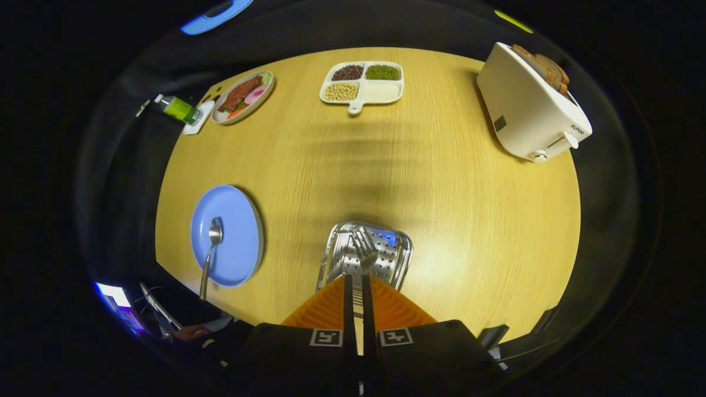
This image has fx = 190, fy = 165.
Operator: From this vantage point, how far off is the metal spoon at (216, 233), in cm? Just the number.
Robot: 30.1
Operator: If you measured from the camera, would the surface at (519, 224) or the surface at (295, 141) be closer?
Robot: surface at (519, 224)
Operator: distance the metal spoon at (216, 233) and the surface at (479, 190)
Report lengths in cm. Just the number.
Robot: 46.1
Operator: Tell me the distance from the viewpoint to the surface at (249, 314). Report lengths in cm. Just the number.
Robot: 27.4
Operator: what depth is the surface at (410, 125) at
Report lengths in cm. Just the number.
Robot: 27.6
